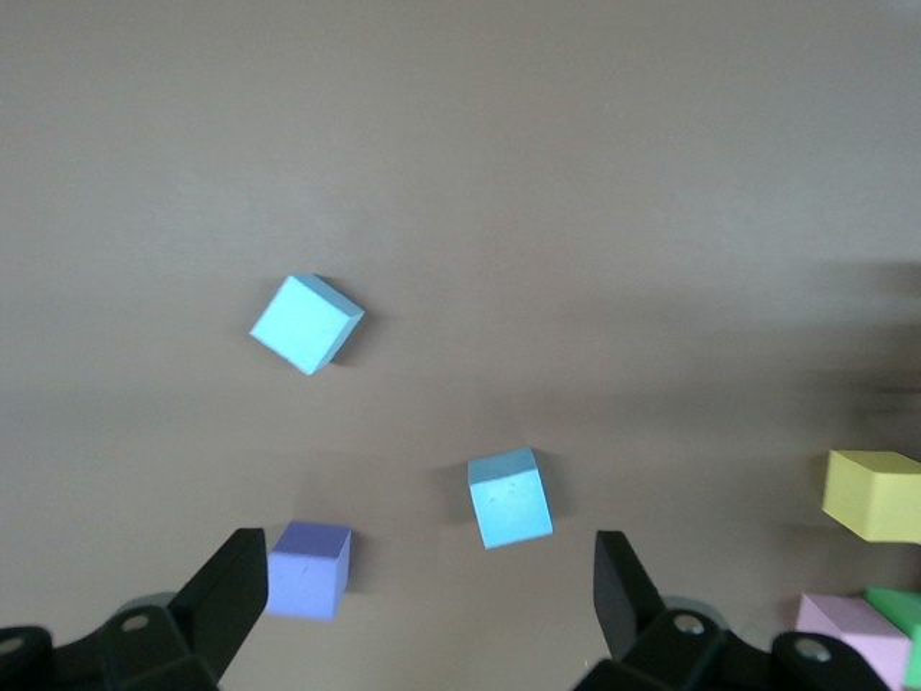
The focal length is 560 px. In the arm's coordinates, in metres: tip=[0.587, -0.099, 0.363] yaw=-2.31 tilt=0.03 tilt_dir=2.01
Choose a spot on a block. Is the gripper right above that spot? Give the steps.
Block: pixel (308, 320)
Going straight down, the gripper lands at: (458, 374)
Gap right in the image ≈ -0.119 m
Gap up in the image ≈ 0.056 m
Image right, in the arm's axes = (cos(yaw), sin(yaw)) = (cos(-2.31), sin(-2.31)) = (-0.674, -0.739)
Image up, in the arm's axes = (-sin(yaw), cos(yaw)) = (0.739, -0.674)
Move = gap right × image right + gap up × image up = -0.119 × (-0.674, -0.739) + 0.056 × (0.739, -0.674) = (0.122, 0.050) m
Goal = tip + move = (0.587, -0.099) + (0.122, 0.050) = (0.709, -0.049) m
Length of the move = √(0.122² + 0.050²) = 0.132 m
Lined up (within 0.02 m)? 0.132 ≥ 0.02, so no
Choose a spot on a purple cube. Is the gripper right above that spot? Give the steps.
Purple cube: pixel (308, 562)
Going straight down, the gripper lands at: (458, 374)
Gap right in the image ≈ -0.134 m
Gap up in the image ≈ -0.156 m
Image right, in the arm's axes = (cos(yaw), sin(yaw)) = (cos(-2.31), sin(-2.31)) = (-0.674, -0.739)
Image up, in the arm's axes = (-sin(yaw), cos(yaw)) = (0.739, -0.674)
Move = gap right × image right + gap up × image up = -0.134 × (-0.674, -0.739) + (-0.156) × (0.739, -0.674) = (-0.025, 0.204) m
Goal = tip + move = (0.587, -0.099) + (-0.025, 0.204) = (0.562, 0.105) m
Length of the move = √((-0.025)² + 0.204²) = 0.206 m
Lined up (within 0.02 m)? 0.206 ≥ 0.02, so no
